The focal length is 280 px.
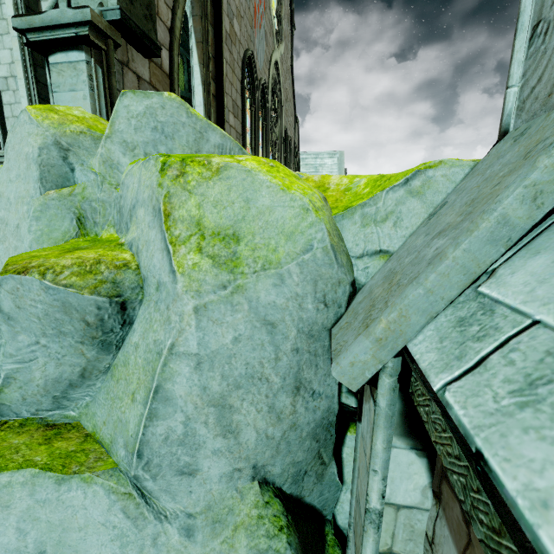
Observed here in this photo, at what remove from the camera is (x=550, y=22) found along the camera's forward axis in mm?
1481

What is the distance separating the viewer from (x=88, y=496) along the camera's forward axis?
173 cm

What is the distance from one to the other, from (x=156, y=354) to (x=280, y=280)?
0.94 metres

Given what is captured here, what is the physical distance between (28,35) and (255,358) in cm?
526

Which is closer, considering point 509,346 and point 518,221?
point 509,346

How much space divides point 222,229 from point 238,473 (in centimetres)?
174

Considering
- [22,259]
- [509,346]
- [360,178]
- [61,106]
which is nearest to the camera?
[509,346]

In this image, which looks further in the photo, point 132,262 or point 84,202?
point 84,202

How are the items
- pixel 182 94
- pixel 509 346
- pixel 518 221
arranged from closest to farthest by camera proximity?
pixel 509 346 → pixel 518 221 → pixel 182 94

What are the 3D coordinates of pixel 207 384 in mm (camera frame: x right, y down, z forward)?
(-452, 699, 1796)

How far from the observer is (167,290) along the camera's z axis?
183 centimetres

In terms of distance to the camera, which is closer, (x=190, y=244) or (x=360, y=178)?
(x=190, y=244)

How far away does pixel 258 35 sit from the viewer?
37.9 feet

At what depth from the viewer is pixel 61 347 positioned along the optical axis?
2.05m

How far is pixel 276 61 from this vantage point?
599 inches

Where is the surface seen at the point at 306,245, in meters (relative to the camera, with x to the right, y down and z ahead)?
(0.20, -0.21, 1.88)

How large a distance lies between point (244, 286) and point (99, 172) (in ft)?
9.13

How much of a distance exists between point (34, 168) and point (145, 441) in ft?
11.0

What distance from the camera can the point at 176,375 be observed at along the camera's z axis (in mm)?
1758

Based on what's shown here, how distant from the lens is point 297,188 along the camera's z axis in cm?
211

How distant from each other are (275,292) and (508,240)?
1241 mm

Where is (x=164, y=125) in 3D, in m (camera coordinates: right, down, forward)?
(-1.43, -1.91, 3.50)

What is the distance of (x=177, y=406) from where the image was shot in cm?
176
